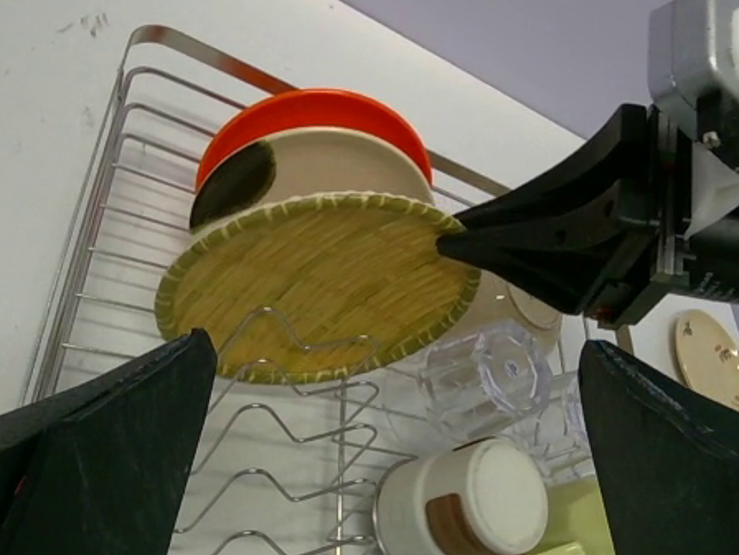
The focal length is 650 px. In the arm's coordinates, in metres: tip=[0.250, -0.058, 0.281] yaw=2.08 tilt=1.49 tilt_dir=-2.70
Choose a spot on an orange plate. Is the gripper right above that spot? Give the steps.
Orange plate: at (317, 104)
Where the gripper would land: (92, 537)
Error right in the image ≈ 0.028 m
Error up in the image ≈ 0.217 m
Image right, in the arm's axes = (cos(yaw), sin(yaw)) = (cos(2.08), sin(2.08)) = (-0.487, 0.873)
Image up, in the arm's axes = (-sin(yaw), cos(yaw)) = (-0.873, -0.487)
Move = error right × image right + error up × image up = 0.028 × (-0.487, 0.873) + 0.217 × (-0.873, -0.487) = (-0.203, -0.081) m
Goal = tip + move = (0.250, -0.058) + (-0.203, -0.081) = (0.047, -0.139) m
Distance to move = √((-0.203)² + (-0.081)²) = 0.219 m
Lined up (within 0.02 m)? 0.219 ≥ 0.02, so no
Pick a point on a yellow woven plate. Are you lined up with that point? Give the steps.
Yellow woven plate: at (347, 261)
Where the gripper would land: (92, 537)
Error right in the image ≈ 0.062 m
Error up in the image ≈ 0.127 m
Image right, in the arm's axes = (cos(yaw), sin(yaw)) = (cos(2.08), sin(2.08)) = (-0.487, 0.873)
Image up, in the arm's axes = (-sin(yaw), cos(yaw)) = (-0.873, -0.487)
Move = error right × image right + error up × image up = 0.062 × (-0.487, 0.873) + 0.127 × (-0.873, -0.487) = (-0.141, -0.008) m
Goal = tip + move = (0.250, -0.058) + (-0.141, -0.008) = (0.109, -0.066) m
Distance to move = √((-0.141)² + (-0.008)²) = 0.141 m
Lined up (within 0.02 m)? 0.141 ≥ 0.02, so no
